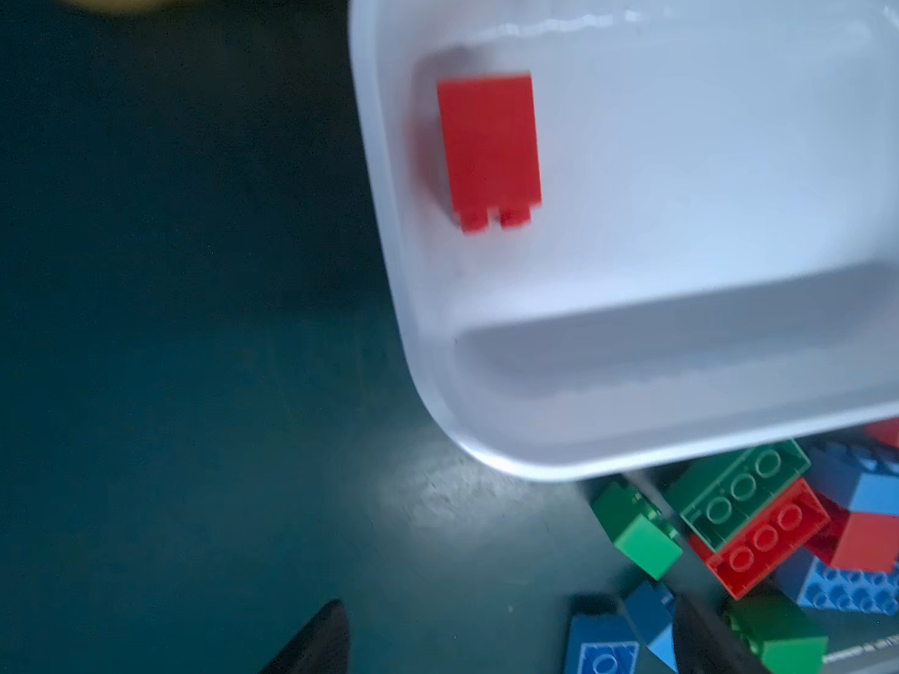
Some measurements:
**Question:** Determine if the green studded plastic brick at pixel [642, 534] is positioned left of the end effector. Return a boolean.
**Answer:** false

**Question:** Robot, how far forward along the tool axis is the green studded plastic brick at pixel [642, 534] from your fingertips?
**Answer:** around 0.082m

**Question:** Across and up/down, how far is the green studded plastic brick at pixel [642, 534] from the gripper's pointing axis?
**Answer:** right: 0.067m, then down: 0.062m

